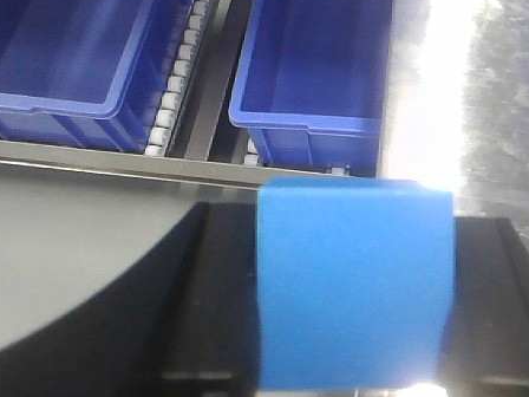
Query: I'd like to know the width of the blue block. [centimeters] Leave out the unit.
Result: 3
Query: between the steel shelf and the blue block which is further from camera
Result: steel shelf
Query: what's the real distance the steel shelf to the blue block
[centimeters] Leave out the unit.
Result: 91
